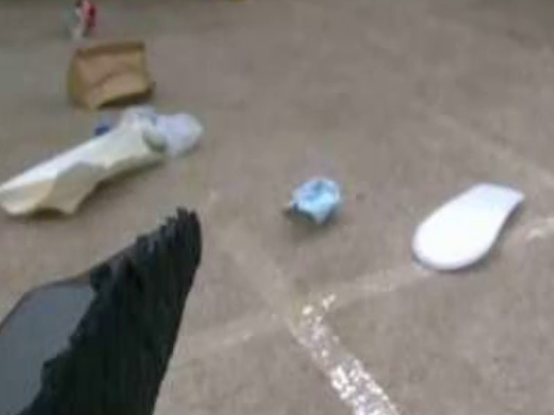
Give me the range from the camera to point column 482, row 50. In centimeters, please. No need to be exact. That's 182 cm.
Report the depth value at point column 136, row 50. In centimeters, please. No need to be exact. Looks like 148 cm.
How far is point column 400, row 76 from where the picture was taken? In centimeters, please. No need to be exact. Roughly 163 cm.
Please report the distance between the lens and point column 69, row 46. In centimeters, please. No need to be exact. Its depth is about 187 cm.
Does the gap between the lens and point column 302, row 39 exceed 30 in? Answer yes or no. yes
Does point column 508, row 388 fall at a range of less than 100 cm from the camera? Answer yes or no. yes
